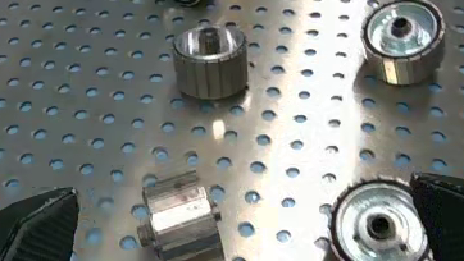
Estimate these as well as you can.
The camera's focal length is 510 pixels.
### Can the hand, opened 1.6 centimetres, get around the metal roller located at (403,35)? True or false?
false

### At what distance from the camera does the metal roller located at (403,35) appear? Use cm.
about 24.9 centimetres

